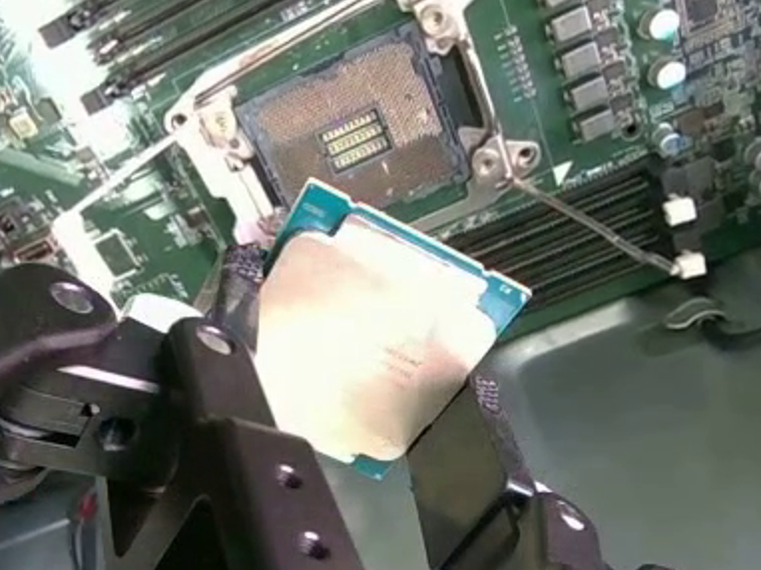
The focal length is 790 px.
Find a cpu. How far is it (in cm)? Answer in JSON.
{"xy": [379, 349], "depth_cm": 15.0}
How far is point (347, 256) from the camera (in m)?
0.139
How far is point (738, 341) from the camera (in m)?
0.242
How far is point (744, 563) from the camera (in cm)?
18.8
